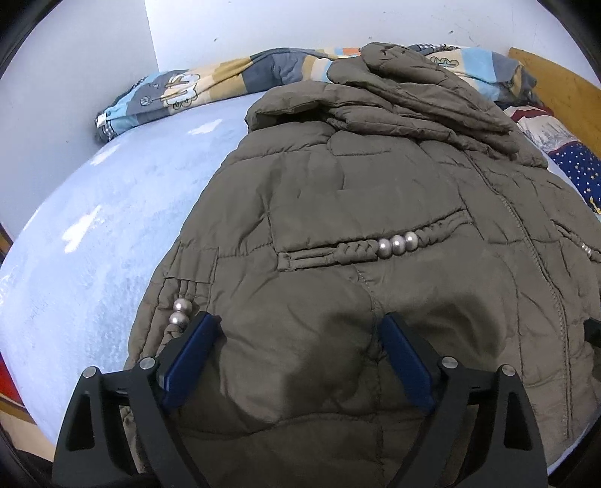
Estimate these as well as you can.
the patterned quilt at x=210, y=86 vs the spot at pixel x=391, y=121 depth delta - 33.5 cm.
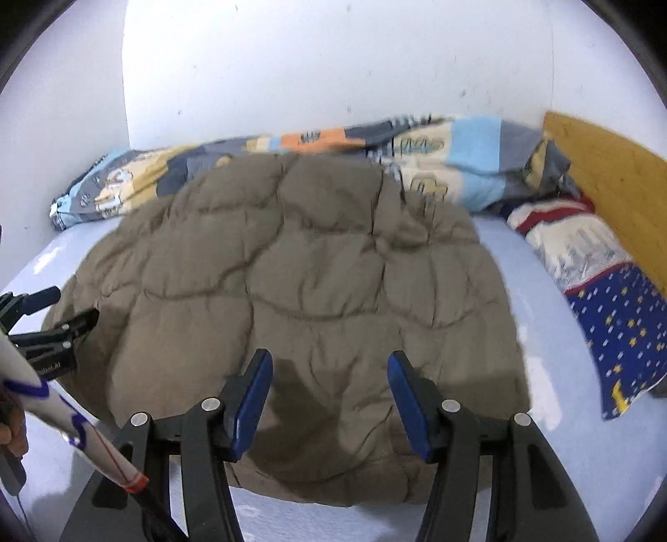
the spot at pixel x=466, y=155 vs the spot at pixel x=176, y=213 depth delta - 23.7 cm.
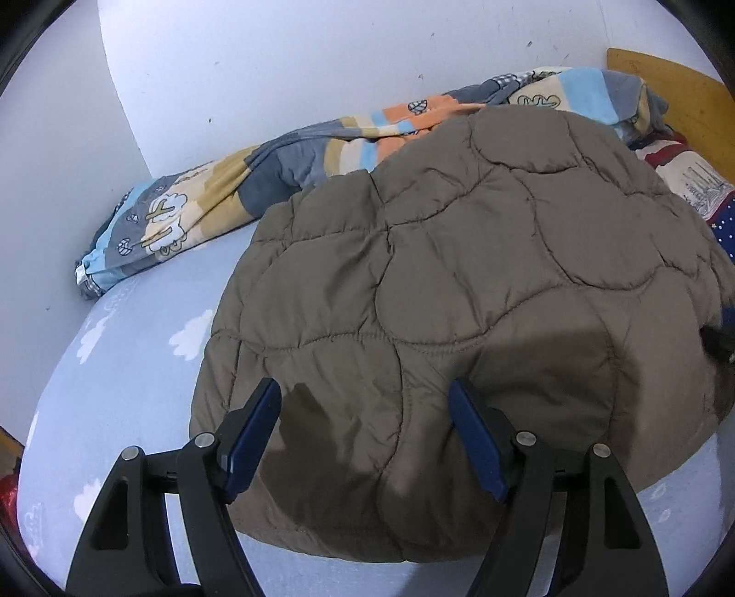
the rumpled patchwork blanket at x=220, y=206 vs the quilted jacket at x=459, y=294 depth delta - 35.2 cm.
